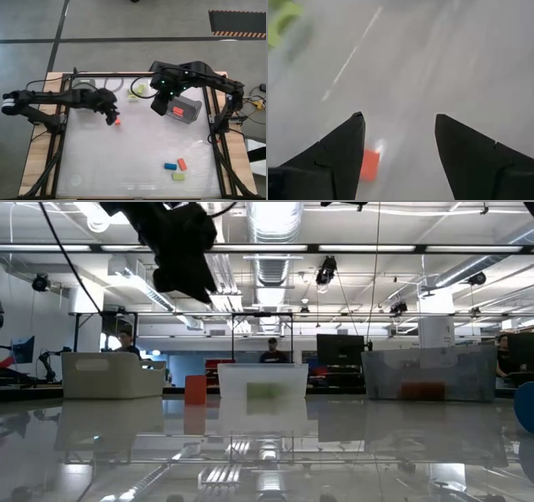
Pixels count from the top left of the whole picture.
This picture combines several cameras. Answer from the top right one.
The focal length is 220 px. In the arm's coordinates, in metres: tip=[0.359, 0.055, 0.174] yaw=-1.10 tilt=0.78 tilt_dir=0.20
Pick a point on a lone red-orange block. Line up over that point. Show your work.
Lone red-orange block: at (370, 165)
Where the gripper would land: (354, 154)
Gap right in the picture: about 0.012 m
Gap up in the picture: about -0.014 m
Picture right, in the arm's axes = (cos(yaw), sin(yaw)) = (cos(-1.10), sin(-1.10)) = (0.454, -0.891)
Picture up, in the arm's axes = (-sin(yaw), cos(yaw)) = (0.891, 0.454)
Move = gap right * picture right + gap up * picture up = 0.012 * (0.454, -0.891) + (-0.014) * (0.891, 0.454) = (-0.007, -0.017) m
New position = tip + move = (0.359, 0.055) + (-0.007, -0.017) = (0.352, 0.038) m
Distance to move = sqrt((-0.007)^2 + (-0.017)^2) = 0.018 m
Lined up already (within 0.02 m)? 0.018 < 0.02, so yes
